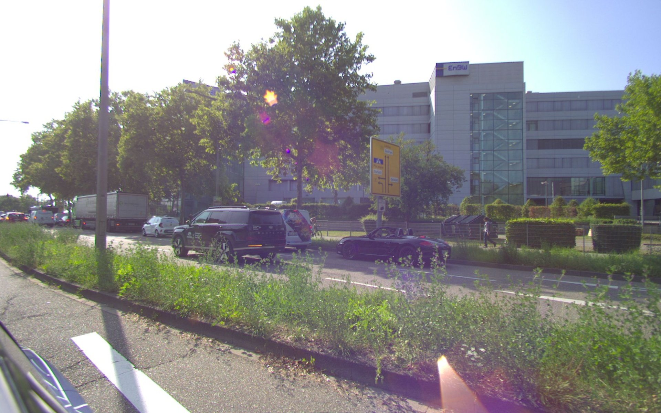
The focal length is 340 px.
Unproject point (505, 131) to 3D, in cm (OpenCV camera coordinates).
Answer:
(3488, -1391, 6659)

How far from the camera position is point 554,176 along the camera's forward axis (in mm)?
66904

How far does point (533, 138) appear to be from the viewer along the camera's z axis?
6736cm

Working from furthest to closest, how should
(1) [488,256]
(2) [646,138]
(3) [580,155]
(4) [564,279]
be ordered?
1. (3) [580,155]
2. (2) [646,138]
3. (1) [488,256]
4. (4) [564,279]

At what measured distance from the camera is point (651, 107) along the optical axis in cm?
2327

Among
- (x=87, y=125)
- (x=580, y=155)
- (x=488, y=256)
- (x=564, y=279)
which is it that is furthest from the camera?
(x=580, y=155)

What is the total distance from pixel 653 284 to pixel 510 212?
106ft

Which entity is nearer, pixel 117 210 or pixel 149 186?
pixel 117 210

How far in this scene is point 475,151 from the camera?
63257 mm

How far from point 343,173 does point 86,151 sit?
106 ft

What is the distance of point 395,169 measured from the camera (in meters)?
17.5

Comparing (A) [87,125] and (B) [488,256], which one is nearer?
(B) [488,256]

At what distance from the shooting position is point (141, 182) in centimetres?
3784

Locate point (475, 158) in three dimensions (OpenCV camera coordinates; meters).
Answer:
(27.61, -8.36, 63.05)

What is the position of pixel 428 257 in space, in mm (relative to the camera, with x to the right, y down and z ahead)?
(3144, 1536, 10468)

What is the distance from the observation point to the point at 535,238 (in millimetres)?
18808

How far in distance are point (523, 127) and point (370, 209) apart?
4026cm

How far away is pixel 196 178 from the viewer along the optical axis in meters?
34.2

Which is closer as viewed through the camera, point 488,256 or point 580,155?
point 488,256

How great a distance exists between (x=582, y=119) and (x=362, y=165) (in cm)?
6537

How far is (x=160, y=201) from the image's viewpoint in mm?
43712

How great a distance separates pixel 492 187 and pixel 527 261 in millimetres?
61664

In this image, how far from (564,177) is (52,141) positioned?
87731mm
